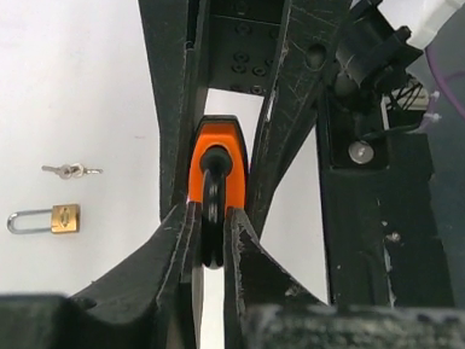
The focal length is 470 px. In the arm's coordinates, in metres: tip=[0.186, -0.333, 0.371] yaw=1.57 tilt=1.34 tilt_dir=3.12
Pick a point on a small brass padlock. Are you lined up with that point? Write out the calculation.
Small brass padlock: pixel (64, 216)
Going straight down, the gripper lands at: (200, 332)
Gap right in the picture ~ -0.148 m
Gap up in the picture ~ 0.112 m
Picture right, in the arm's axes = (cos(yaw), sin(yaw)) = (cos(1.57), sin(1.57)) = (0.001, 1.000)
Picture up, in the arm's axes = (-sin(yaw), cos(yaw)) = (-1.000, 0.001)
Move = gap right * picture right + gap up * picture up = -0.148 * (0.001, 1.000) + 0.112 * (-1.000, 0.001) = (-0.112, -0.148) m
New position = tip + move = (0.186, -0.333) + (-0.112, -0.148) = (0.074, -0.481) m
Length of the move = sqrt((-0.112)**2 + (-0.148)**2) = 0.186 m
Lined up (within 0.02 m)? 0.186 >= 0.02, so no
